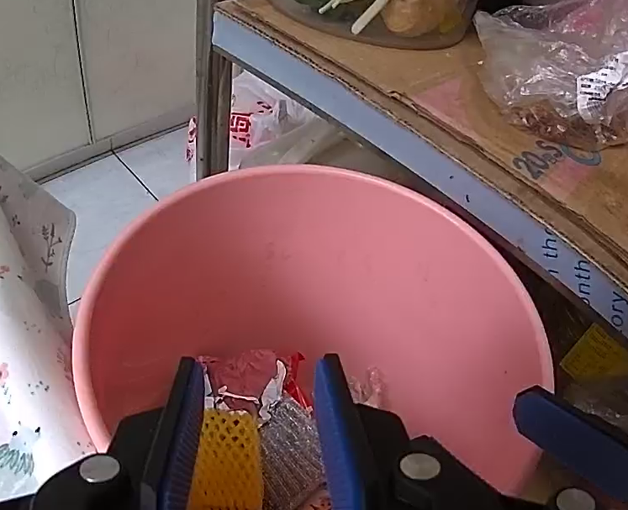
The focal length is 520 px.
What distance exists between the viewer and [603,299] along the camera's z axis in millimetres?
280

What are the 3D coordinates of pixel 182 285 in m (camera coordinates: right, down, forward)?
(-0.076, 0.018, 0.296)

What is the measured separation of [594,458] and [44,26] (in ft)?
3.03

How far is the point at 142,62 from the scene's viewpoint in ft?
3.06

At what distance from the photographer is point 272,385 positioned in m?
0.36

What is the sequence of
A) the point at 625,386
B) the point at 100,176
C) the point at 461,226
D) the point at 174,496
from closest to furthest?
the point at 174,496 < the point at 461,226 < the point at 625,386 < the point at 100,176

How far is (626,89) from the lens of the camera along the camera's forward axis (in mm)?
260

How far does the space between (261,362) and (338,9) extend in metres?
0.27

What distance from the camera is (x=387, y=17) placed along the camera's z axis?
36.2cm

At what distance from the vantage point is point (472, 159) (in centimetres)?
30.6

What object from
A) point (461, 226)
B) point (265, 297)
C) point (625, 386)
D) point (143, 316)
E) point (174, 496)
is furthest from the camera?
point (625, 386)

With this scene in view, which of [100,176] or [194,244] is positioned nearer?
[194,244]

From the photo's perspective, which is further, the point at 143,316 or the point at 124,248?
the point at 143,316

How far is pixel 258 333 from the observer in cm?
37.1

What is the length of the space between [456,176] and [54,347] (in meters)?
0.26

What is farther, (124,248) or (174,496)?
(124,248)

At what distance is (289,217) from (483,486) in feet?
0.83

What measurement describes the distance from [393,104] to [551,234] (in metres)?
0.13

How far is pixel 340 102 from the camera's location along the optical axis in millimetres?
374

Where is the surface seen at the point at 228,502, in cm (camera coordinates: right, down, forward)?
(-4.8, 14.7, 27.9)

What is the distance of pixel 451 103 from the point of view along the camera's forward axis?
0.33 meters

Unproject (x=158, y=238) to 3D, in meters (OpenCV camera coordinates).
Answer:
(-0.081, -0.009, 0.264)

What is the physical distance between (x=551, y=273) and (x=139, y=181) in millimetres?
880
